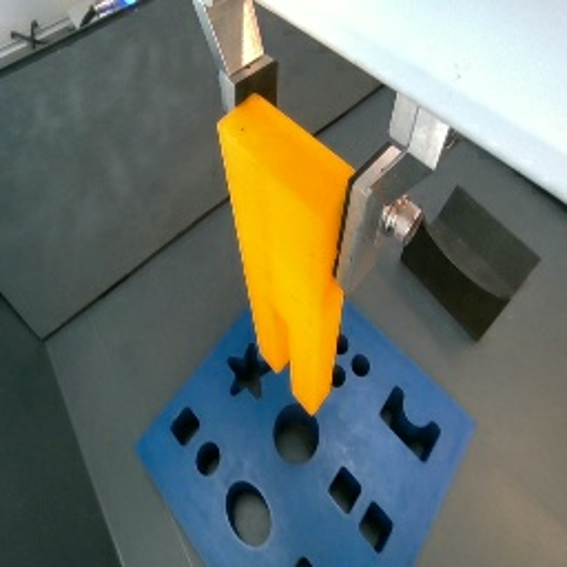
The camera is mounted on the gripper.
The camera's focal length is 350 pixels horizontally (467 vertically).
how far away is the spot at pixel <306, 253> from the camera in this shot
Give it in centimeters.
12.8 centimeters or so.
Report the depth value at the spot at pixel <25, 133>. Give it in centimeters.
Approximately 39.0 centimeters.
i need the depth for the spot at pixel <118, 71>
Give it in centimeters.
It's 42.3 centimeters away.
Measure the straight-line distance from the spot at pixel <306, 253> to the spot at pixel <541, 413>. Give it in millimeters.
The distance is about 386 millimeters.
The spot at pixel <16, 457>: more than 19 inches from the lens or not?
no
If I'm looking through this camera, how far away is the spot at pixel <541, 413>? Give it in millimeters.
I'd estimate 373 millimeters.
